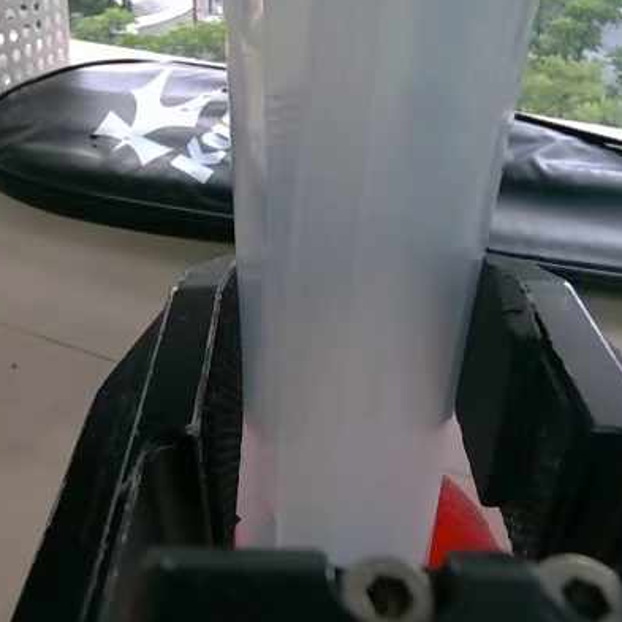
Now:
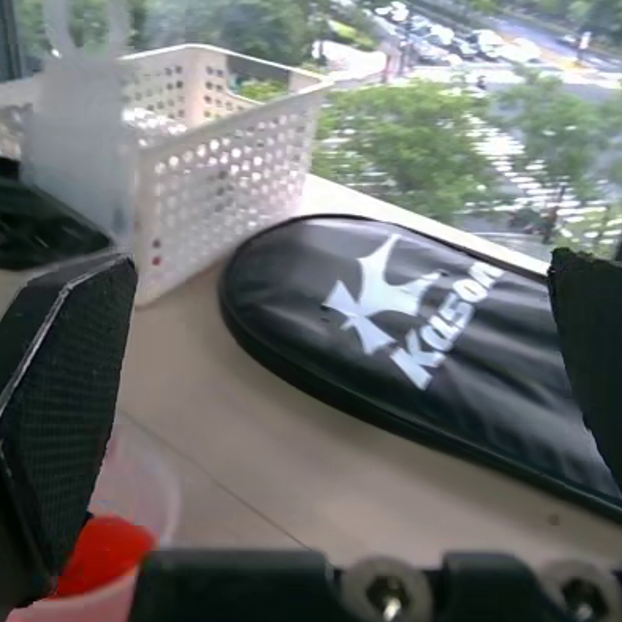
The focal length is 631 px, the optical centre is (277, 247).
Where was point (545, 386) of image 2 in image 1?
hidden
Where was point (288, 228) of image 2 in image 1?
[53, 78]
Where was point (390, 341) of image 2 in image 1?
[168, 150]
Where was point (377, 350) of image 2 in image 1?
[154, 160]
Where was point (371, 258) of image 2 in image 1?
[145, 89]
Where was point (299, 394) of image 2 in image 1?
[73, 219]
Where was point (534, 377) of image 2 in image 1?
hidden
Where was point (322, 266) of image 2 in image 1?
[91, 103]
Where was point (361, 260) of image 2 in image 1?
[135, 91]
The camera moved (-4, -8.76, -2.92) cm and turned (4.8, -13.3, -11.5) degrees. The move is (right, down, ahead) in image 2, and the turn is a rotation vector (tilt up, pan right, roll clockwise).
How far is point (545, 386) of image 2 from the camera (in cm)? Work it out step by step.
Same point in image 1: hidden, so can't triangulate
Depth by eye ≈ 36.9 cm
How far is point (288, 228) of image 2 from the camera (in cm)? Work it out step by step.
Same point in image 1: (53, 78)
Lens distortion: small
Corrected for the turn = (53, 78) rotated by (-4.8, 13.3, 11.5) degrees = (240, 116)
Shift in y = 116 − 228 = -112 px
Pixels from centre = 116 − 247 = -131 px
Depth = (focal length × move down − pixels from centre × move ahead) / shift = (631 × (-8.76) − (-131) × (-2.92)) / (-112) = (-5527.56 − 382.52) / (-112) = -5910.08 / (-112) = 52.8 cm
